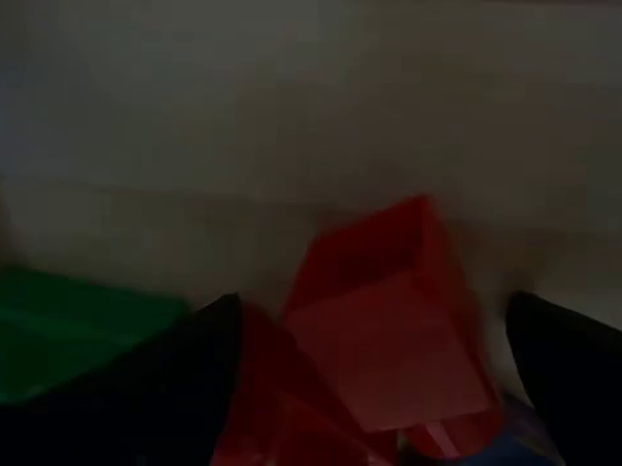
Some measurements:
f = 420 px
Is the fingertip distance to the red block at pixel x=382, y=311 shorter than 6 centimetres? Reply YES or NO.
YES
